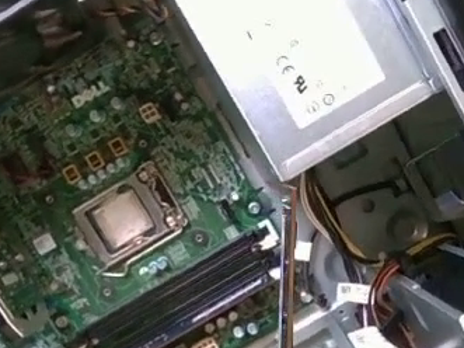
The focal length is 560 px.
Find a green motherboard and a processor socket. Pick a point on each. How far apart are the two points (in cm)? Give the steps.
Green motherboard: pixel (82, 192), depth ~ 38.1 cm
Processor socket: pixel (135, 216), depth ~ 37.9 cm
Gap across the image ~ 4.1 cm
Depth gap = 38.1 - 37.9 = 0.2 cm
Total distance = sqrt(gap across the image**2 + depth gap**2) = sqrt(4.1**2 + 0.2**2) = 4.1 cm
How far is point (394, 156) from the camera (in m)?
0.392
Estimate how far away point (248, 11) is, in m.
0.233
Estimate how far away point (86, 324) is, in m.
0.391
